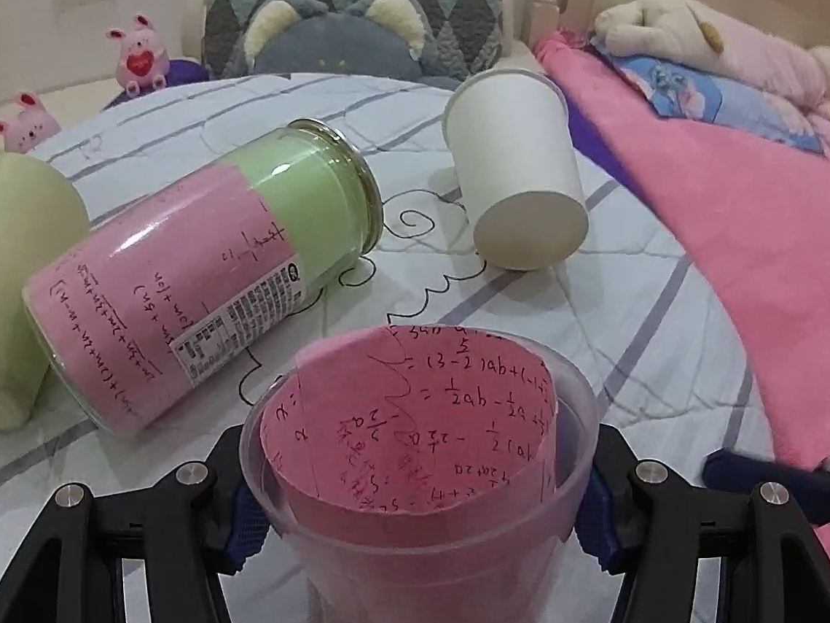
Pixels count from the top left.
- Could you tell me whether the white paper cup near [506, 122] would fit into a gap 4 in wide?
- Yes
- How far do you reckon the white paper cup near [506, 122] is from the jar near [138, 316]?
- 6.6 in
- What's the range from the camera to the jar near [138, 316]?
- 4.3 in
